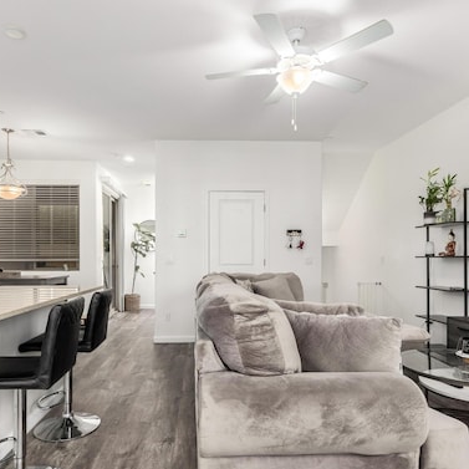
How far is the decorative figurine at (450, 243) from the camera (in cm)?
404.7
